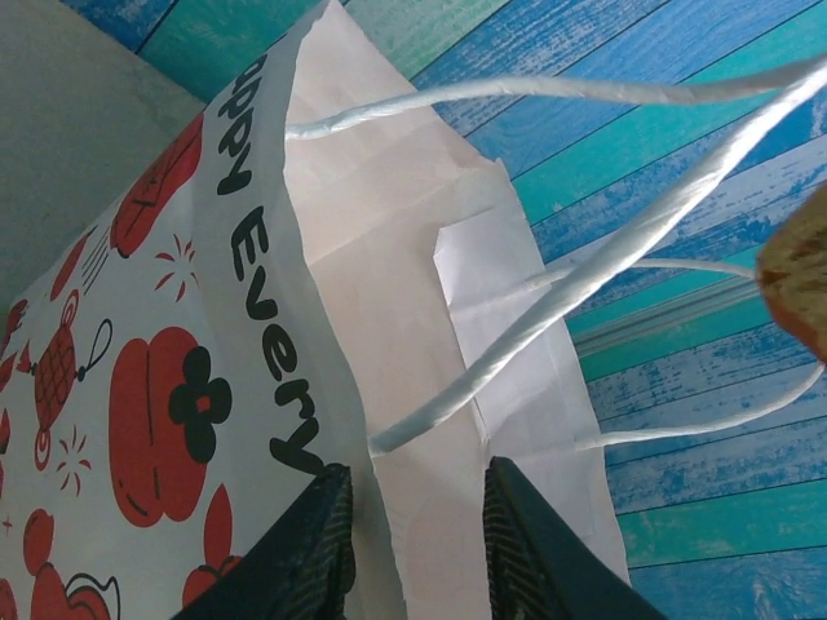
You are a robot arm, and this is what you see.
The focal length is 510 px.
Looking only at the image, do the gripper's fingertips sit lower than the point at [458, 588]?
no
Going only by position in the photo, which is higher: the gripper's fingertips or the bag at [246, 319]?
the bag at [246, 319]
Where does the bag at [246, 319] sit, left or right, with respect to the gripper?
left
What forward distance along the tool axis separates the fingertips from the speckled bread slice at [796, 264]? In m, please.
0.029 metres
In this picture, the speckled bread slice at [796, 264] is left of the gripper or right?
right
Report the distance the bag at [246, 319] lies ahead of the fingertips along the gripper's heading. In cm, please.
3.6 centimetres
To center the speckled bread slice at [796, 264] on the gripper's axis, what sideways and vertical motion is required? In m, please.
0.080 metres right / 0.034 metres up
